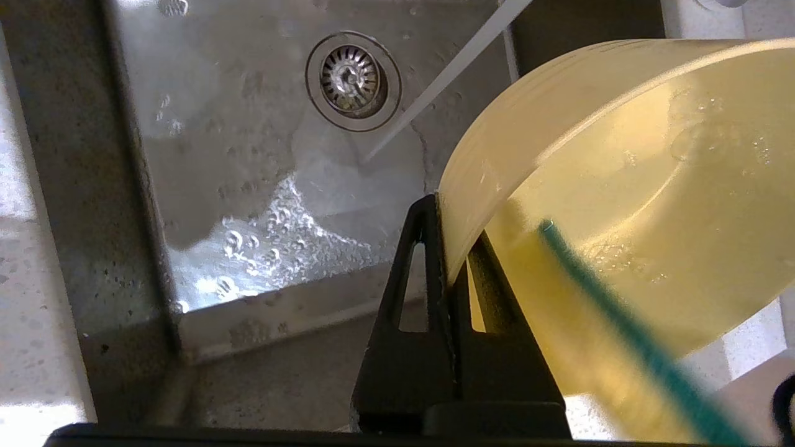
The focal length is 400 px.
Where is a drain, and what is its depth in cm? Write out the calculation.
Location: (351, 70)
Edge pixels: (316, 45), (389, 118)
Apparent span = √((389 - 316)² + (118 - 45)²) = 103 px
Real span ≈ 11.7 cm
Distance from the camera = focal length × real span / apparent span = 400 × 11.7 / 103 = 45.4 cm
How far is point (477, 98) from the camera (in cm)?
53.8
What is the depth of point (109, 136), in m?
0.319
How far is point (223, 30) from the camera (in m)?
0.421
